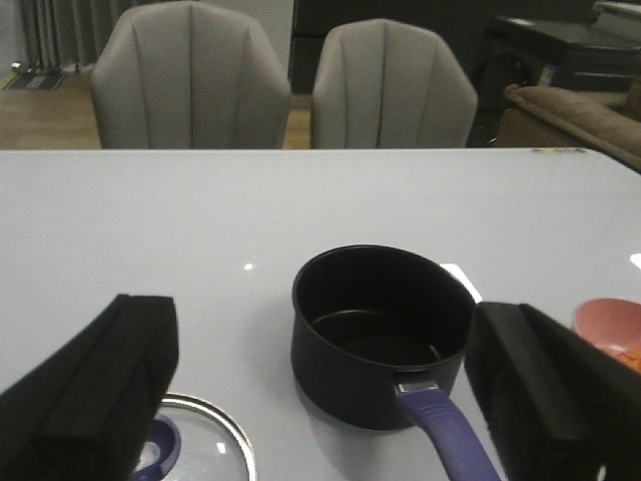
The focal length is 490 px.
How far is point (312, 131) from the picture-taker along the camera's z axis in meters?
1.296

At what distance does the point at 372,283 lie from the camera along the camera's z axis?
52.4 cm

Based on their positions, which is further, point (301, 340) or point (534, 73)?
point (534, 73)

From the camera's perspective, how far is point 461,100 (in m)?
1.358

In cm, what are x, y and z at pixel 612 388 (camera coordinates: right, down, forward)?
(4.3, 2.5, 7.3)

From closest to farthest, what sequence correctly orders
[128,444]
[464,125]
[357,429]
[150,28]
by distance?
[128,444], [357,429], [150,28], [464,125]

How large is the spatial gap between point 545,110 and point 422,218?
3.908ft

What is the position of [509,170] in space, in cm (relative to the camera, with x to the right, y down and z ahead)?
(36.4, -9.2, 95.5)

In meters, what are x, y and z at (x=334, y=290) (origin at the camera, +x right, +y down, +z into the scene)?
(0.013, 0.076, 0.520)

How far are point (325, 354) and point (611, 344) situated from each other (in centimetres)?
33.5

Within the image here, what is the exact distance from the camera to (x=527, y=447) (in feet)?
0.260

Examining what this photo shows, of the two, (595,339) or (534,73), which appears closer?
(595,339)

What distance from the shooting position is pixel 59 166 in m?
0.777

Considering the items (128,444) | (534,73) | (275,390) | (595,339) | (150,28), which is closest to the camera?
(128,444)

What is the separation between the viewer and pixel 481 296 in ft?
1.982

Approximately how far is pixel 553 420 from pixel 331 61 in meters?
1.295

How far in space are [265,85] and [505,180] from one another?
0.651m

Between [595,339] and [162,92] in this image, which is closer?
[595,339]

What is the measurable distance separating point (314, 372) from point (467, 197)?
515 millimetres

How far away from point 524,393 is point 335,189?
0.737 m

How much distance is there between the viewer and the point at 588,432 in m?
0.074

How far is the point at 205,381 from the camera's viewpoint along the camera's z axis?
1.488 feet

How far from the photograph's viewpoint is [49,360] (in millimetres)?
84
